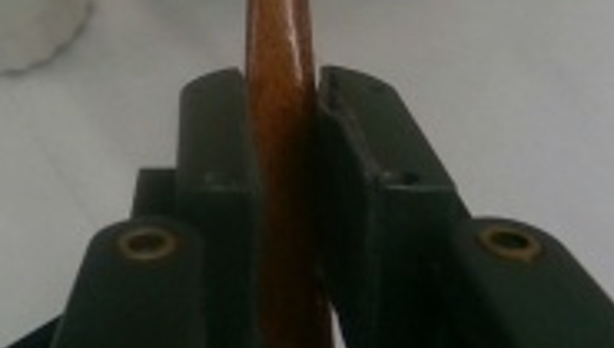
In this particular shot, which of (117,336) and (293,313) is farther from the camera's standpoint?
(293,313)

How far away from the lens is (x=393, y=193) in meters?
0.078

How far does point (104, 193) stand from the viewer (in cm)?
22.7

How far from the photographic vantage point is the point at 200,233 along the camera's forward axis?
0.075 meters

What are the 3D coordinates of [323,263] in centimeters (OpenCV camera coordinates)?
(0.2, 1.1, 9.6)

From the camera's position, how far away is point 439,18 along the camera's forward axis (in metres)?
0.251

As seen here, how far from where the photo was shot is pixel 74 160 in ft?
0.753

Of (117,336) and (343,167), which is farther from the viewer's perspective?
(343,167)

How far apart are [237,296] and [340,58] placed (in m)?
0.175

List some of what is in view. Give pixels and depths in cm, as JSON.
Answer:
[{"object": "narrow handle", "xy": [277, 104], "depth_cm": 10.4}]

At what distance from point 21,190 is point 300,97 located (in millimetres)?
152

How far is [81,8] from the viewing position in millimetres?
235

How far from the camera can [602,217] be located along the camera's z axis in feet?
0.761

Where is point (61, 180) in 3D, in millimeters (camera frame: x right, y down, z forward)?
(-80, 2, 227)

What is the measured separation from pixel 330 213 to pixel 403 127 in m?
0.014

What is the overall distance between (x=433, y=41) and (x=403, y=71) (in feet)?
0.051

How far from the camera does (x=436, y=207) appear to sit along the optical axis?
0.259ft

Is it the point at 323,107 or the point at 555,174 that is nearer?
the point at 323,107
